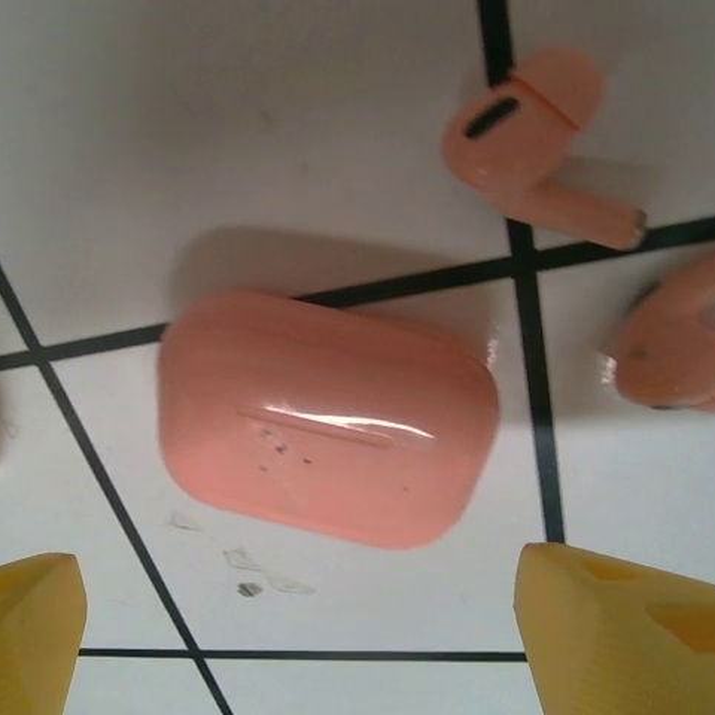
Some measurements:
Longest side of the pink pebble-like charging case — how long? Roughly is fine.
About 59 mm
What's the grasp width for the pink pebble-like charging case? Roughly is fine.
About 39 mm
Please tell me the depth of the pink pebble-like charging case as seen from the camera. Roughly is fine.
About 99 mm
